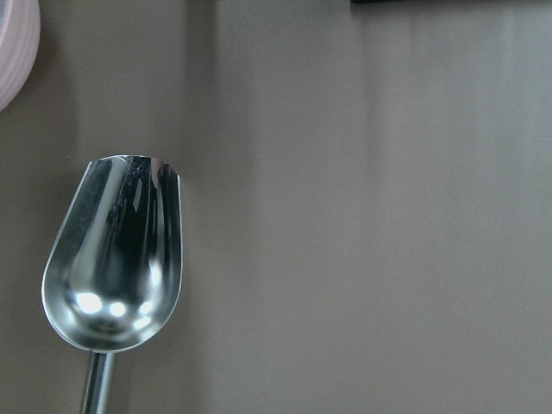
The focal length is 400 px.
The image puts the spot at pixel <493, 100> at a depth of 339 millimeters.
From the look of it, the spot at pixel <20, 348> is 323 millimeters from the camera.
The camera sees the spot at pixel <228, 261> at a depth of 330 millimeters.
